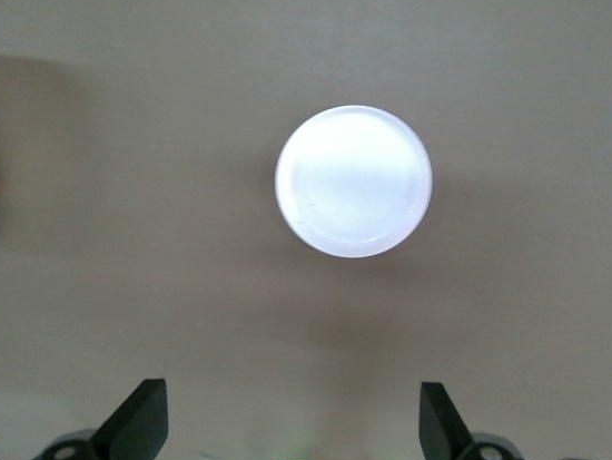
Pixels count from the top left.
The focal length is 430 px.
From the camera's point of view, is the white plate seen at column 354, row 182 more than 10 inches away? yep
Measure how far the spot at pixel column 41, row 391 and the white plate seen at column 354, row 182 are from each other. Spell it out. twenty-three inches
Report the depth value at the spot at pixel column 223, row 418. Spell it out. twenty-six inches
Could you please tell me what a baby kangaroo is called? A joey
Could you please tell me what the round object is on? A plain greyish-brown surface
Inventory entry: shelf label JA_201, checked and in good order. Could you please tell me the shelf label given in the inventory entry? JA_201
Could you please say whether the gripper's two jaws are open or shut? The gripper's two jaws are open.
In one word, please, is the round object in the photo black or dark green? White
